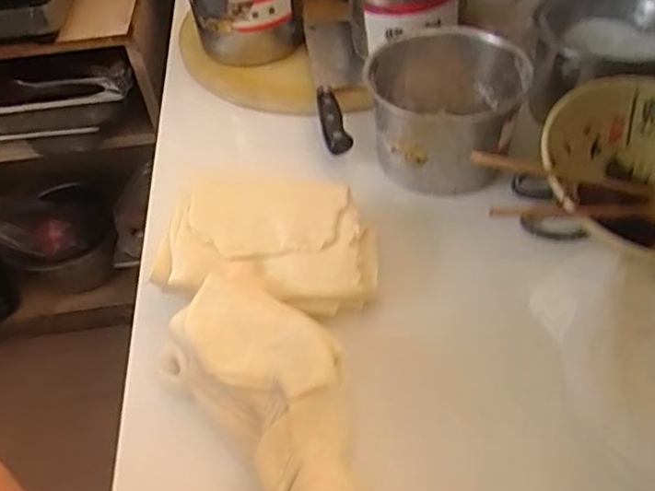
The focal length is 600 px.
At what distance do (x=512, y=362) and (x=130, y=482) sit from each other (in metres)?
0.324

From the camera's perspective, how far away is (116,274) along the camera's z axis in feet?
4.389

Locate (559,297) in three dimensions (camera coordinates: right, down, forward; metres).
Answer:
(0.187, 0.042, 0.480)

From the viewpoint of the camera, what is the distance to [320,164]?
71.4 cm

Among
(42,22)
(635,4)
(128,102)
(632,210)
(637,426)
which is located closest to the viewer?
(637,426)

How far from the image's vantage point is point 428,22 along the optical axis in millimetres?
634

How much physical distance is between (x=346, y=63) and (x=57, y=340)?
37.72 inches

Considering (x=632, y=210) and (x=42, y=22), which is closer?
(x=632, y=210)

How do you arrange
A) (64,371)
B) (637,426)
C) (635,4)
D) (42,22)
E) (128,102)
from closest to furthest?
(637,426), (635,4), (42,22), (128,102), (64,371)

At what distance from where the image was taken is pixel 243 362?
419mm

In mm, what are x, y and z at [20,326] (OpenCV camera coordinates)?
(-690, 183, 1346)

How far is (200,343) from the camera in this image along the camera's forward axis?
42.8 centimetres

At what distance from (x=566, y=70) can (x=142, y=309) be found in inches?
18.08

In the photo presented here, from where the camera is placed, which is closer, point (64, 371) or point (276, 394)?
point (276, 394)

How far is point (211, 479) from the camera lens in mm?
491

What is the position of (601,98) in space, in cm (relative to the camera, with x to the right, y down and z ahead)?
(24.8, -13.4, 54.5)

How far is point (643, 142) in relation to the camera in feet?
1.825

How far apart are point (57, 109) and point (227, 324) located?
2.049ft

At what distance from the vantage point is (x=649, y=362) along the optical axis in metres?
0.433

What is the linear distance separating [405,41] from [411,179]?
145mm

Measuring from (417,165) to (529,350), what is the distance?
211mm

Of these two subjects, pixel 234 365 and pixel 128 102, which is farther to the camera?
pixel 128 102

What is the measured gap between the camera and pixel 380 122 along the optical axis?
0.578 m
